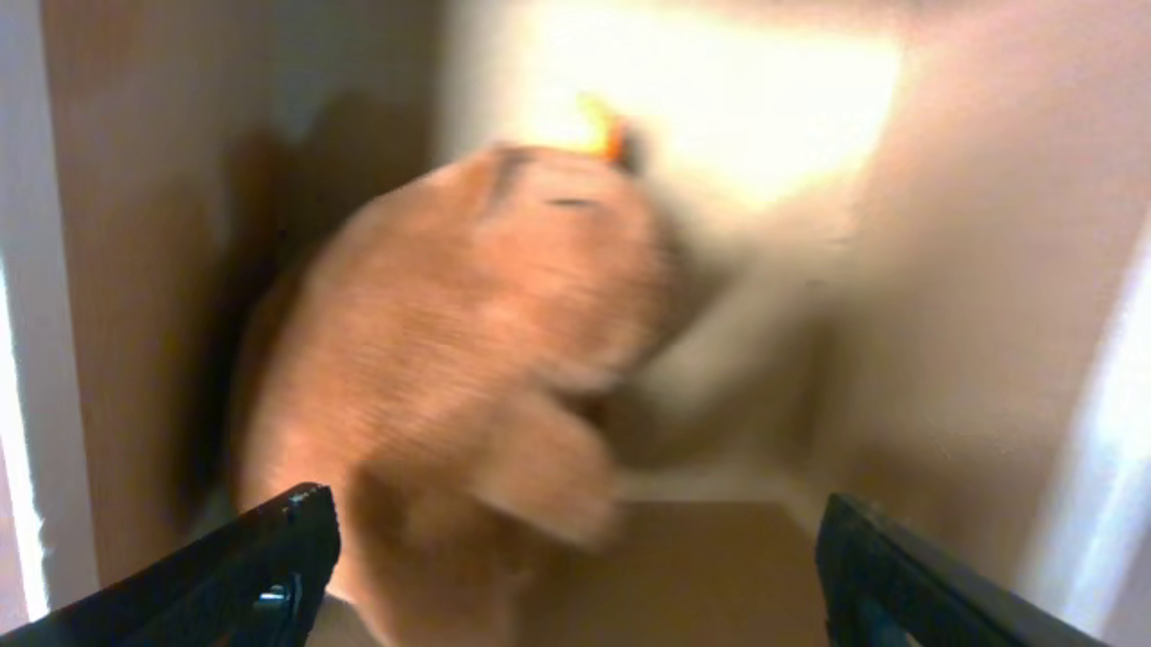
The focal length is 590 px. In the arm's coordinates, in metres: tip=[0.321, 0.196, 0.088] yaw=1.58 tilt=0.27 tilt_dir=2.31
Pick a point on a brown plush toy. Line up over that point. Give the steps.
Brown plush toy: at (470, 313)
Where the gripper would land: (551, 480)
Gap right in the picture ~ -0.014 m
Gap up in the picture ~ 0.030 m
Picture right, in the arm's axes = (cos(yaw), sin(yaw)) = (cos(1.58), sin(1.58)) = (-0.009, 1.000)
Picture up, in the arm's axes = (-sin(yaw), cos(yaw)) = (-1.000, -0.009)
Move = gap right * picture right + gap up * picture up = -0.014 * (-0.009, 1.000) + 0.030 * (-1.000, -0.009) = (-0.030, -0.014) m
Goal = tip + move = (0.321, 0.196) + (-0.030, -0.014) = (0.291, 0.182) m
Distance to move = sqrt((-0.030)**2 + (-0.014)**2) = 0.033 m
Lined up to begin with (within 0.02 m)? 0.033 >= 0.02, so no
